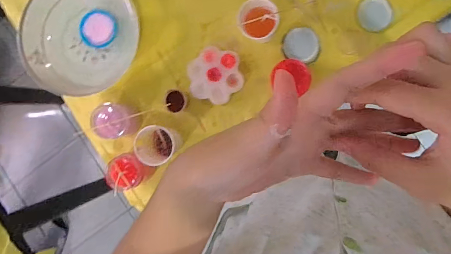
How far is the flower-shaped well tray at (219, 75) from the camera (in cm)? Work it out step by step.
Endpoints: (214, 46), (214, 104)
Actual span ≈ 11.7 cm
Span in the image = 104 − 46 = 58 px
Focal length ≈ 330 px
Distance from the camera = focal length × actual span / span in the image = 330 × 11.7 / 58 = 66.6 cm
